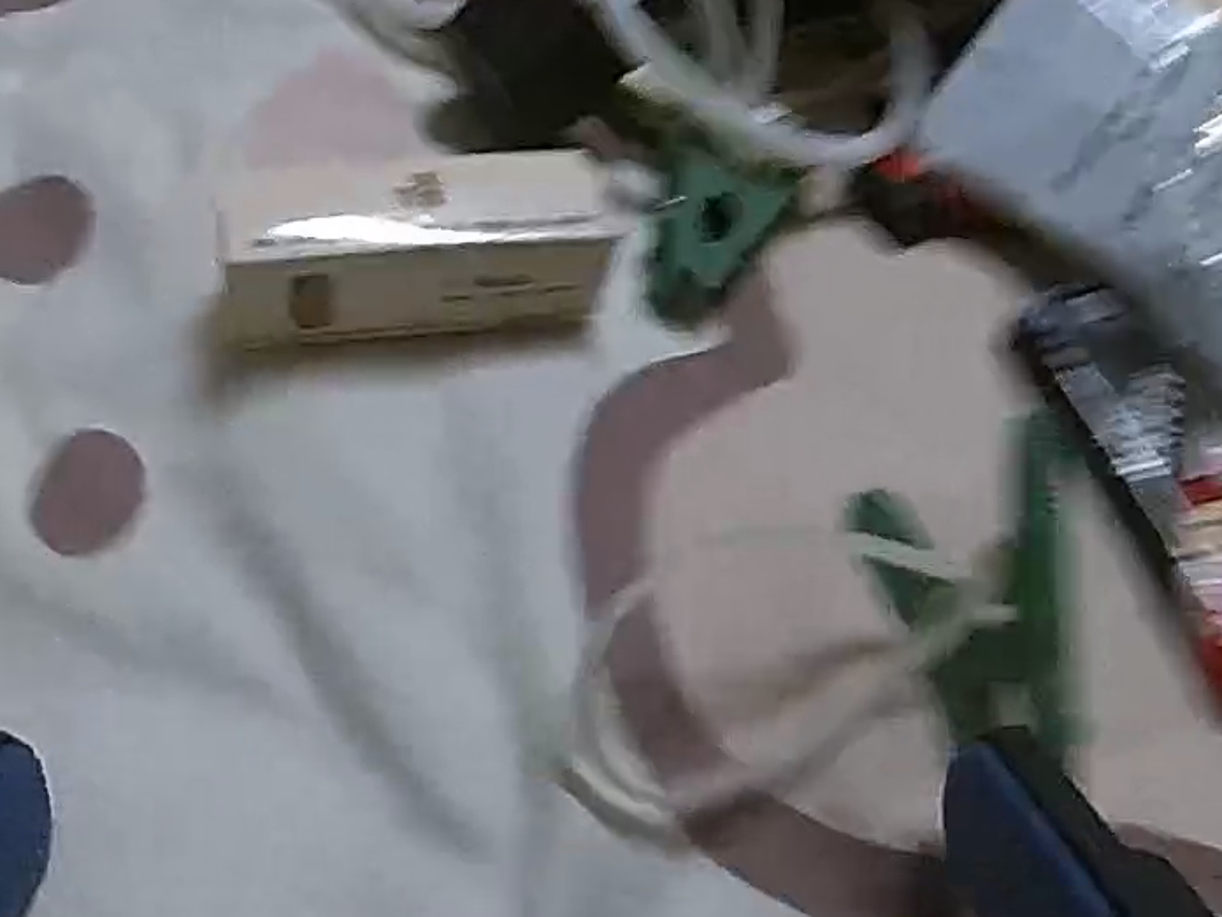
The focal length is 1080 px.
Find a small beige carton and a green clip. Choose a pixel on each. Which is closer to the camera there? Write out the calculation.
Small beige carton: pixel (462, 238), depth ≈ 14.3 cm
Green clip: pixel (717, 222), depth ≈ 17.7 cm
Depths: 14.3 < 17.7
Answer: small beige carton
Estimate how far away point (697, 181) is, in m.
0.173
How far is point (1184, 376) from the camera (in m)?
0.157
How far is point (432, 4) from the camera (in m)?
0.208
